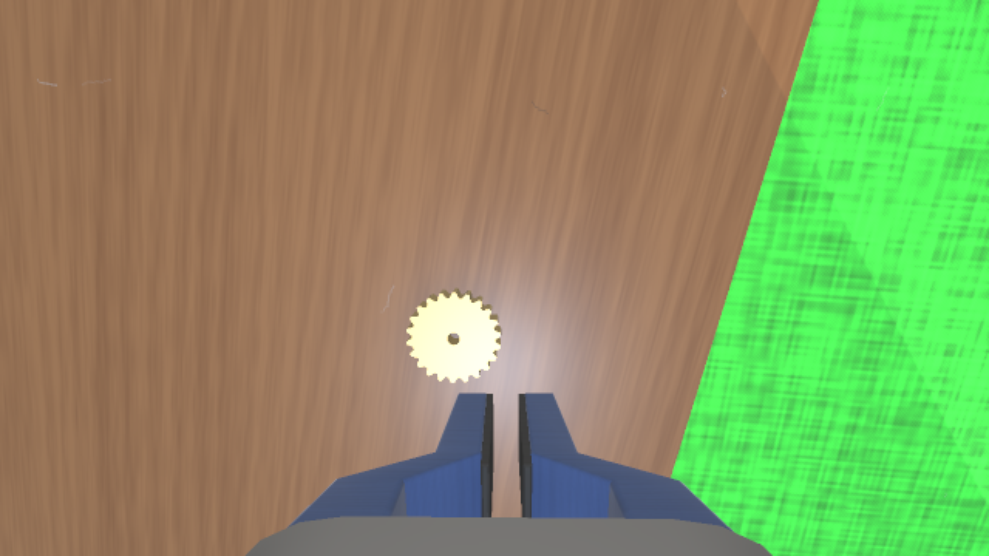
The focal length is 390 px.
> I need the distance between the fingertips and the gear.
approx. 0.069 meters
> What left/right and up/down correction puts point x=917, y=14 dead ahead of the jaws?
right 0.153 meters, up 0.124 meters
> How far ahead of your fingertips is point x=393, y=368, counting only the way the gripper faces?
approx. 0.073 meters
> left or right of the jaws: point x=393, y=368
left
